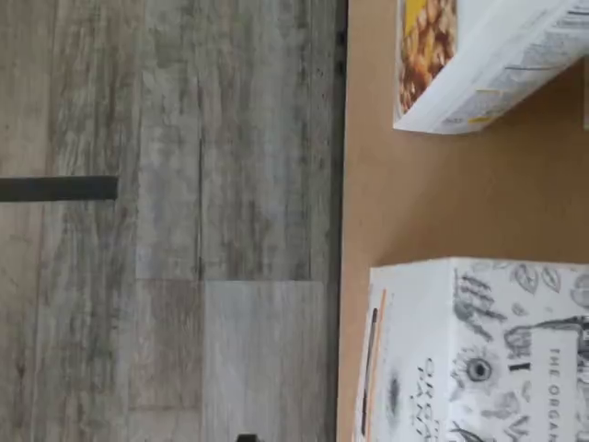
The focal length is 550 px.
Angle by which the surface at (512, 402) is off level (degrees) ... 7°
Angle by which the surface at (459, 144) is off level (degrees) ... 0°
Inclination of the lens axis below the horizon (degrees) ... 84°
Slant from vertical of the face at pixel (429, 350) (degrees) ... 2°
